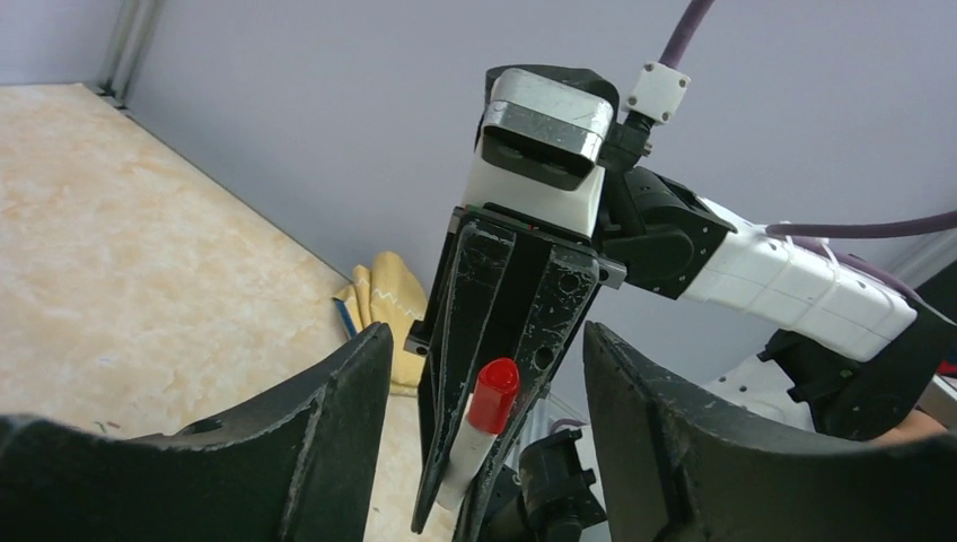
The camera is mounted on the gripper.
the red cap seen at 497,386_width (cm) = 1.2
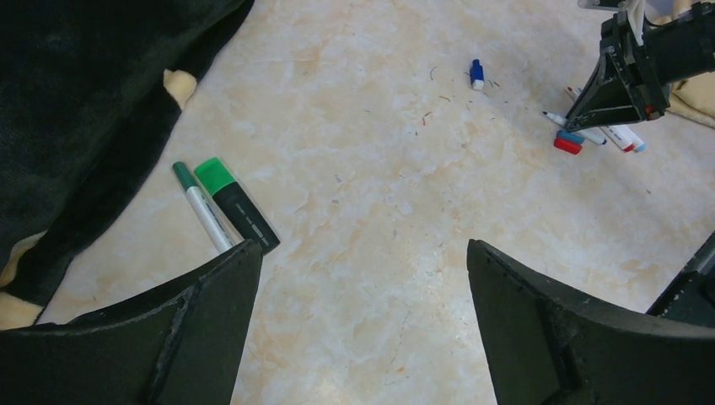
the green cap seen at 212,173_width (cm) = 2.6
